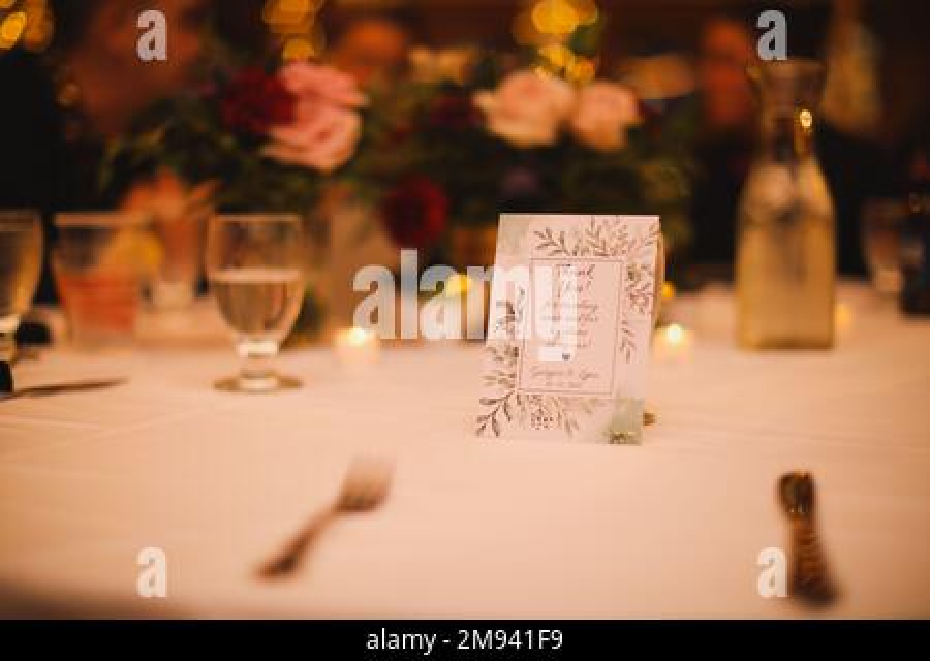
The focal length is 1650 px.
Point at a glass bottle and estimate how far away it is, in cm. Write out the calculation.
Location: (786, 219)
Opposite edges: (784, 348), (788, 60)
Size in the image = √((788 − 784)² + (348 − 60)²) = 288 px
True size ≈ 25.4 cm
Distance = focal length × true size ÷ size in the image = 1650 × 25.4 ÷ 288 = 145.5 cm
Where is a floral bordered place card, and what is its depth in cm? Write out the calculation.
Location: (569, 327)
Opposite edges: (548, 436), (590, 215)
Size in the image = √((590 − 548)² + (436 − 215)²) = 225 px
True size ≈ 15.6 cm
Distance = focal length × true size ÷ size in the image = 1650 × 15.6 ÷ 225 = 114.4 cm
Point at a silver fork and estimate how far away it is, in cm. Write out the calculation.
Location: (348, 502)
Opposite edges: (263, 577), (389, 461)
Size in the image = √((389 − 263)² + (577 − 461)²) = 171 px
True size ≈ 10.6 cm
Distance = focal length × true size ÷ size in the image = 1650 × 10.6 ÷ 171 = 102.3 cm
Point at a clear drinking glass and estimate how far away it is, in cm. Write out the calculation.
Location: (257, 292)
Opposite edges: (255, 215), (261, 391)
Size in the image = √((261 − 255)² + (391 − 215)²) = 176 px
True size ≈ 13.7 cm
Distance = focal length × true size ÷ size in the image = 1650 × 13.7 ÷ 176 = 128.4 cm
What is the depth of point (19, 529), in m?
0.976
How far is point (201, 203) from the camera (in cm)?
147.8
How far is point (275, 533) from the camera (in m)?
0.962
